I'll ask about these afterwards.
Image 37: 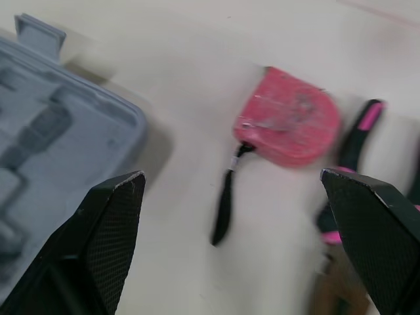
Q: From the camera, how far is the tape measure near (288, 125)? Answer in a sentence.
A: From where the picture was taken, the tape measure near (288, 125) is about 163 millimeters away.
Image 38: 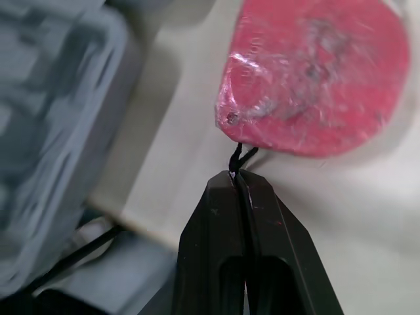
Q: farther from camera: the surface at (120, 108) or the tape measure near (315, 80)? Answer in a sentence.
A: Comparing how far the surface at (120, 108) and the tape measure near (315, 80) are from the camera, the farther is the surface at (120, 108).
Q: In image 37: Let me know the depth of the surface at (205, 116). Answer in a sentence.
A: The camera is separated from the surface at (205, 116) by 174 millimeters.
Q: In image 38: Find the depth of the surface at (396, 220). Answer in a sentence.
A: From the lens, the surface at (396, 220) is about 89 millimeters away.
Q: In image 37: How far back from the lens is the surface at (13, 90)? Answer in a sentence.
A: The camera depth at the surface at (13, 90) is 180 millimeters.
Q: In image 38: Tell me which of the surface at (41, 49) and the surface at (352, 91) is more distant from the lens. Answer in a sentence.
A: Of the surface at (41, 49) and the surface at (352, 91), the more remote from the camera is the surface at (41, 49).
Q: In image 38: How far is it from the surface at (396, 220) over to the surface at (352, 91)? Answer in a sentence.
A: The Euclidean distance from the surface at (396, 220) to the surface at (352, 91) measures 49 millimeters.
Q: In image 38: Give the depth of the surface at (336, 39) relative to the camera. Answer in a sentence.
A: Measured from the camera, the surface at (336, 39) is 80 millimeters away.
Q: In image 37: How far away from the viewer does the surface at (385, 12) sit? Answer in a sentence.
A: Looking through the camera, the surface at (385, 12) is about 208 millimeters away.
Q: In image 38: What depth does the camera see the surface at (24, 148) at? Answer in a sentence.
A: The surface at (24, 148) has a depth from the camera of 114 millimeters.
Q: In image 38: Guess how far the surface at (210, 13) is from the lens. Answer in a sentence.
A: The camera is separated from the surface at (210, 13) by 106 millimeters.
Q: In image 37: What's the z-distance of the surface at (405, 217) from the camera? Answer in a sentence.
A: Seen from the camera, the surface at (405, 217) lies at a depth of 62 millimeters.
